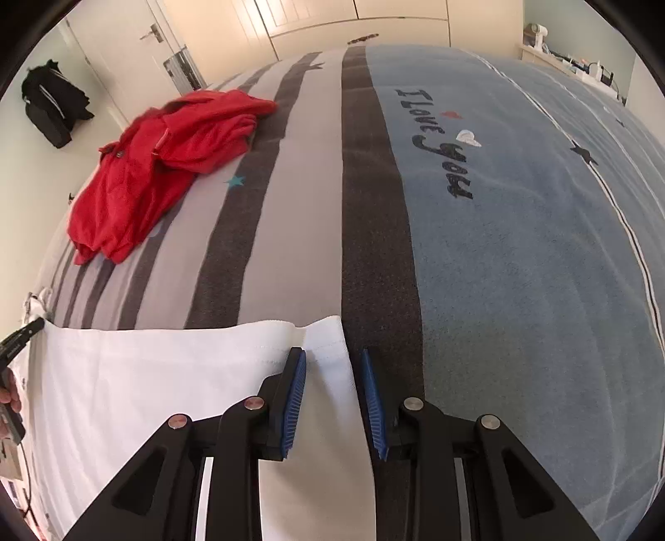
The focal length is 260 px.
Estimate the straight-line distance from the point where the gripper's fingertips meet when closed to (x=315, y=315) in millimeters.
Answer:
27

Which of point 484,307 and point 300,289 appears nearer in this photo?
point 484,307

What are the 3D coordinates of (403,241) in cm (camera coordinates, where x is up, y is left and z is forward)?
(2.8, -4.0, 14.4)

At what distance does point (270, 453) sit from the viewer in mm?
65

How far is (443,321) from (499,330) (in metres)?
0.03

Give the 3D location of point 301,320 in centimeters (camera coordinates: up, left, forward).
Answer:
(-1.6, 1.7, 13.5)

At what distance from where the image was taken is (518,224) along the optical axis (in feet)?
0.44

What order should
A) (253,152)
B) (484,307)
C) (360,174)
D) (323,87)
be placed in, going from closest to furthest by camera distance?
(484,307), (360,174), (253,152), (323,87)

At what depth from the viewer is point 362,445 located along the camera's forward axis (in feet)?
0.34

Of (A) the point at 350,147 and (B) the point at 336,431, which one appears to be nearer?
(B) the point at 336,431

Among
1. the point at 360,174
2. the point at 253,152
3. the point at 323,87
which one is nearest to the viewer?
the point at 360,174

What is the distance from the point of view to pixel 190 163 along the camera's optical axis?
0.663 ft

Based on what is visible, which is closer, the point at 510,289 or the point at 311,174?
the point at 510,289

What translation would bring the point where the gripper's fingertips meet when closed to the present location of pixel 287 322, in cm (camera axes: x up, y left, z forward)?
(2.0, 2.5, 0.2)

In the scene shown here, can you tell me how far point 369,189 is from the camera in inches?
6.55

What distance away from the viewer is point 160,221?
21.3 cm

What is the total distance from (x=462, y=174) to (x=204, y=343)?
0.684ft

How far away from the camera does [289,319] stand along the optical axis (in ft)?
0.45

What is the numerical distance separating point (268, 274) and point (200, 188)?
0.476ft

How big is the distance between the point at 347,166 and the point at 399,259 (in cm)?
9.1

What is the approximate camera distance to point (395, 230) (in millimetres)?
148

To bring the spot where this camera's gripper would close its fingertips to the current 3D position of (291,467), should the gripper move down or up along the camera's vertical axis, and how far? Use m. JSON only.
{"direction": "down", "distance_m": 0.049}

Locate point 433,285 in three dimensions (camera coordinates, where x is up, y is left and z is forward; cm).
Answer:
(0.3, -5.3, 13.0)

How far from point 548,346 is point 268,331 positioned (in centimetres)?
15.3

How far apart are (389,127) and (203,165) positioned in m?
0.18

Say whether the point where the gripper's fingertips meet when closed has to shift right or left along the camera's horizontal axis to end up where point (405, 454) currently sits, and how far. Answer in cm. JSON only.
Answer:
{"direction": "right", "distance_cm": 2.1}

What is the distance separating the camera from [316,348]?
125mm
